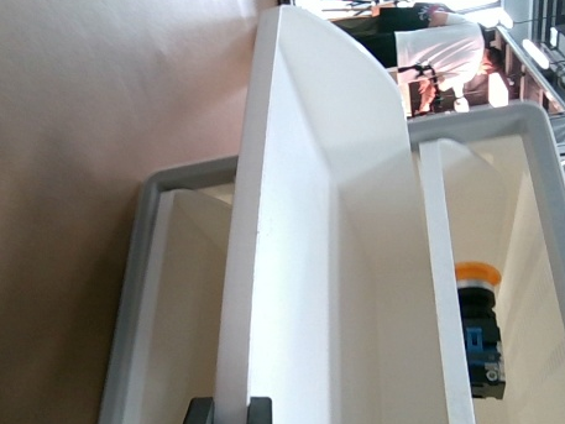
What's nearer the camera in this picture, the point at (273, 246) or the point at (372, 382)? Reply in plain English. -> I'd say the point at (273, 246).
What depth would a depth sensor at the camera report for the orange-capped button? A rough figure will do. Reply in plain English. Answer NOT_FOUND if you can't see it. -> Roughly 280 mm from the viewpoint.
